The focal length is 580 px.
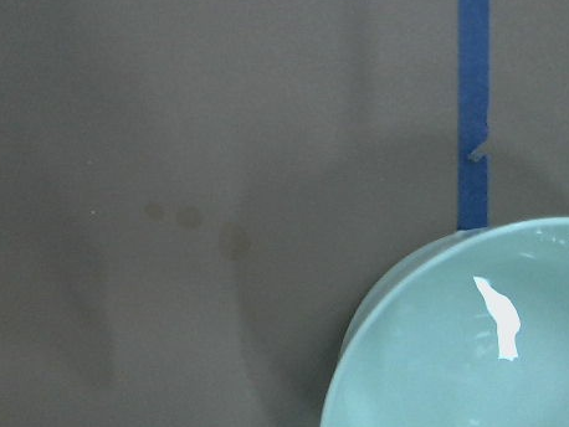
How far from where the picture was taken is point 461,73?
182 mm

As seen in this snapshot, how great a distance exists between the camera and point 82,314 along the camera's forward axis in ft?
0.624

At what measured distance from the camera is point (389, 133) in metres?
0.184

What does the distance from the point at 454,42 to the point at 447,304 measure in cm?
8.4

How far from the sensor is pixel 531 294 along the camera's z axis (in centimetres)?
18.9

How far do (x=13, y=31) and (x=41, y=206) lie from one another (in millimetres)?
55

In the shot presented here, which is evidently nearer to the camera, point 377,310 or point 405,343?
point 377,310

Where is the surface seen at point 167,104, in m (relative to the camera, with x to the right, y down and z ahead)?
(-0.037, -0.034, 0.180)

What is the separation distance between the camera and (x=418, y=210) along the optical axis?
0.188 metres

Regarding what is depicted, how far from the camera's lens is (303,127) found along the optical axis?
7.20 inches

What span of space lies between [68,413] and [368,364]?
10.1 cm

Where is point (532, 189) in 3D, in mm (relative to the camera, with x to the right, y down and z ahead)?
(81, -8, 189)

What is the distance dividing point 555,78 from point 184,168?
122 mm

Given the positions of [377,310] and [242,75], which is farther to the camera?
[242,75]

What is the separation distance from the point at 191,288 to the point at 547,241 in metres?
0.112

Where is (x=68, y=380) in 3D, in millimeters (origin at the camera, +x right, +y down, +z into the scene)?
(-72, 55, 194)

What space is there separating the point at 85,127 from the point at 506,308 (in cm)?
14.7

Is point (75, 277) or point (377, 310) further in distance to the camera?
point (75, 277)

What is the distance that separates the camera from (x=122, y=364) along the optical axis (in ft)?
0.634

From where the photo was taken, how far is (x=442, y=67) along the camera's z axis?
181 mm

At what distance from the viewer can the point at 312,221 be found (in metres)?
0.188
